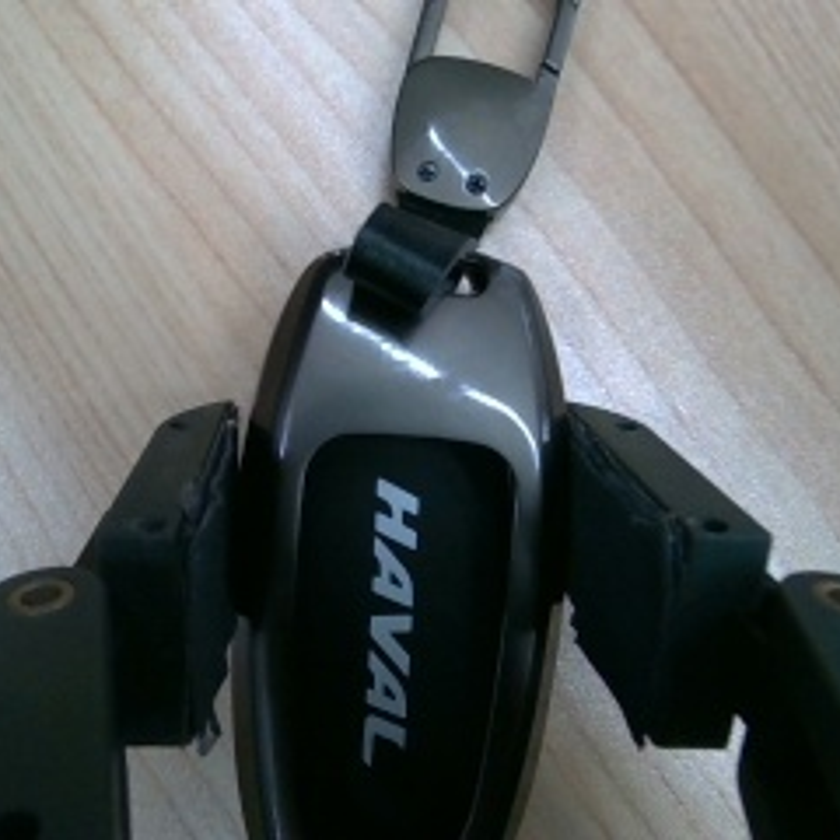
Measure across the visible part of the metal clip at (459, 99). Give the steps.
True size ≈ 2.0 cm
Edge pixels: (402, 83), (544, 123)
Size in the image = √((544 - 402)² + (123 - 83)²) = 148 px
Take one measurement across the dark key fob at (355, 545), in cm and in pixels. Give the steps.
True size ≈ 3.4 cm
Edge pixels: (238, 543), (553, 551)
Size in the image = √((553 - 238)² + (551 - 543)²) = 315 px
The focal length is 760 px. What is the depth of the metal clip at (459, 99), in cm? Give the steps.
Depth = focal length · true size / size in the image = 760 · 2.0 / 148 = 10.3 cm
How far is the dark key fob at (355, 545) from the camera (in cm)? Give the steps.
Depth = focal length · true size / size in the image = 760 · 3.4 / 315 = 8.2 cm
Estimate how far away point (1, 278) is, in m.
0.111
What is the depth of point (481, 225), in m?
0.102
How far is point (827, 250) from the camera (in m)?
0.110
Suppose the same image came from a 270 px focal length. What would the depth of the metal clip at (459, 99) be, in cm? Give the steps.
Depth = focal length · true size / size in the image = 270 · 2.0 / 148 = 3.6 cm
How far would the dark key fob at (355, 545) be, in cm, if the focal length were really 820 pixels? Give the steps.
Depth = focal length · true size / size in the image = 820 · 3.4 / 315 = 8.9 cm
